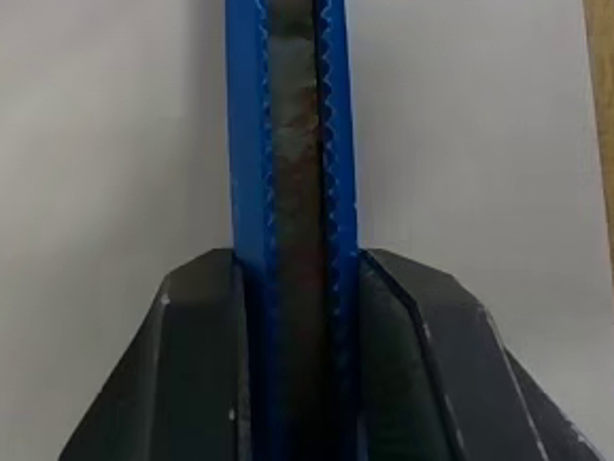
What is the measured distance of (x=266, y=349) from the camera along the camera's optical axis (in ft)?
0.299

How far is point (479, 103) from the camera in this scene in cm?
11.9

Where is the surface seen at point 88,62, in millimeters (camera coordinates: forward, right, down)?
(110, -29, -23)

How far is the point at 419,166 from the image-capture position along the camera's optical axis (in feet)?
0.379

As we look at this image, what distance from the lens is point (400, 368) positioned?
75 mm

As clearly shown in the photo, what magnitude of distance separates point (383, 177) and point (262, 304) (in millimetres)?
31

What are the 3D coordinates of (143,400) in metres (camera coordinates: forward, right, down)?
(0.069, -0.014, 0.014)

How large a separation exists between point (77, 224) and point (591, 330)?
0.070 meters

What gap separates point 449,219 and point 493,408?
4.9 cm

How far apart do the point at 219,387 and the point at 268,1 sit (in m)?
0.049

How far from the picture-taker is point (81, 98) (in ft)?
0.359

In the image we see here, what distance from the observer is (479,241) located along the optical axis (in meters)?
0.115

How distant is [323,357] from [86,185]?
0.039m

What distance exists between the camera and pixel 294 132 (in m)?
0.097

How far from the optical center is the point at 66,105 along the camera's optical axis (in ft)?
0.357

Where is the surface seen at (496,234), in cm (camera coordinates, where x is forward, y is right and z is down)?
(11.6, 2.5, 0.1)

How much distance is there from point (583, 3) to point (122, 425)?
3.70 inches

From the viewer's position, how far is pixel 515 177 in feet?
0.388
